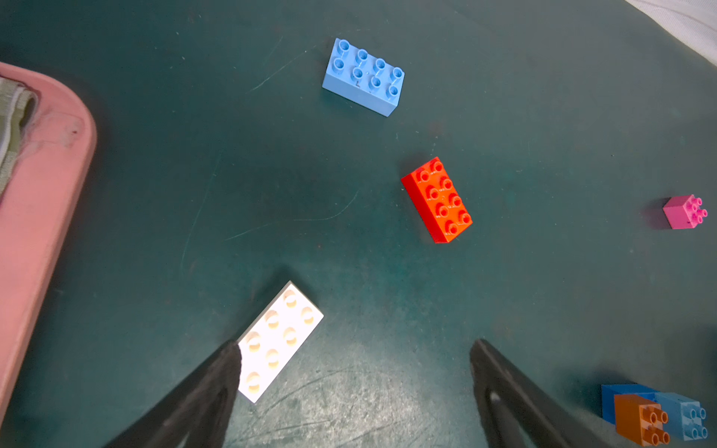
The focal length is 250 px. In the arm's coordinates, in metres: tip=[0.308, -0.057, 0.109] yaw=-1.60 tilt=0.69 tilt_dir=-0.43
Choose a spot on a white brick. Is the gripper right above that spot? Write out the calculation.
White brick: pixel (279, 341)
Spot straight below the gripper: (320, 316)
Gap right in the picture ≈ -0.026 m
Gap up in the picture ≈ -0.013 m
Picture right, in the arm's axes = (cos(yaw), sin(yaw)) = (cos(-1.60), sin(-1.60)) = (-0.029, -1.000)
Picture up, in the arm's axes = (-sin(yaw), cos(yaw)) = (1.000, -0.029)
Move = gap right × picture right + gap up × picture up = -0.026 × (-0.029, -1.000) + (-0.013) × (1.000, -0.029) = (-0.012, 0.026) m
Goal = tip + move = (0.308, -0.057) + (-0.012, 0.026) = (0.296, -0.031) m
Length of the move = √((-0.012)² + 0.026²) = 0.029 m
Lined up (within 0.02 m)? 0.029 ≥ 0.02, so no
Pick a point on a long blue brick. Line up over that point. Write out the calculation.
Long blue brick: pixel (362, 77)
Spot straight below the gripper: (320, 316)
Gap right in the picture ≈ 0.031 m
Gap up in the picture ≈ 0.169 m
Picture right, in the arm's axes = (cos(yaw), sin(yaw)) = (cos(-1.60), sin(-1.60)) = (-0.029, -1.000)
Picture up, in the arm's axes = (-sin(yaw), cos(yaw)) = (1.000, -0.029)
Move = gap right × picture right + gap up × picture up = 0.031 × (-0.029, -1.000) + 0.169 × (1.000, -0.029) = (0.168, -0.036) m
Goal = tip + move = (0.308, -0.057) + (0.168, -0.036) = (0.476, -0.093) m
Length of the move = √(0.168² + (-0.036)²) = 0.172 m
Lined up to begin with (within 0.02 m)? 0.172 ≥ 0.02, so no
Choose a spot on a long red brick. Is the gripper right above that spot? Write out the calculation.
Long red brick: pixel (436, 199)
Spot straight below the gripper: (320, 316)
Gap right in the picture ≈ 0.095 m
Gap up in the picture ≈ 0.081 m
Picture right, in the arm's axes = (cos(yaw), sin(yaw)) = (cos(-1.60), sin(-1.60)) = (-0.029, -1.000)
Picture up, in the arm's axes = (-sin(yaw), cos(yaw)) = (1.000, -0.029)
Move = gap right × picture right + gap up × picture up = 0.095 × (-0.029, -1.000) + 0.081 × (1.000, -0.029) = (0.078, -0.097) m
Goal = tip + move = (0.308, -0.057) + (0.078, -0.097) = (0.386, -0.154) m
Length of the move = √(0.078² + (-0.097)²) = 0.124 m
Lined up (within 0.02 m)? 0.124 ≥ 0.02, so no
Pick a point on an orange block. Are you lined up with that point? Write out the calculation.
Orange block: pixel (639, 419)
Spot straight below the gripper: (320, 316)
Gap right in the picture ≈ 0.282 m
Gap up in the picture ≈ -0.097 m
Picture right, in the arm's axes = (cos(yaw), sin(yaw)) = (cos(-1.60), sin(-1.60)) = (-0.029, -1.000)
Picture up, in the arm's axes = (-sin(yaw), cos(yaw)) = (1.000, -0.029)
Move = gap right × picture right + gap up × picture up = 0.282 × (-0.029, -1.000) + (-0.097) × (1.000, -0.029) = (-0.105, -0.279) m
Goal = tip + move = (0.308, -0.057) + (-0.105, -0.279) = (0.203, -0.336) m
Length of the move = √((-0.105)² + (-0.279)²) = 0.298 m
Lined up (within 0.02 m)? 0.298 ≥ 0.02, so no
